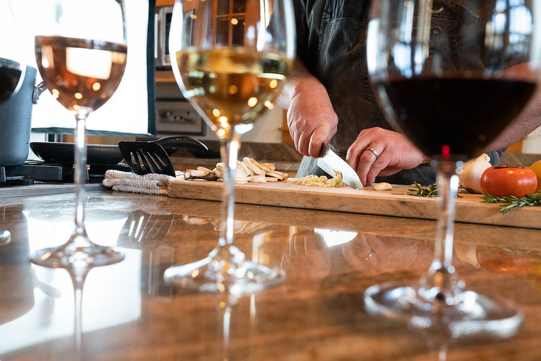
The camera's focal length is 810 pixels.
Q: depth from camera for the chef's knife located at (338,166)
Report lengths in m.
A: About 1.429m from the camera.
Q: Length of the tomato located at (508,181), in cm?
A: Best guess, 8.7cm.
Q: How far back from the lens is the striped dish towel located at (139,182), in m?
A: Approximately 1.321m.
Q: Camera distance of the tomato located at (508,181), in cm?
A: Roughly 125.3cm.
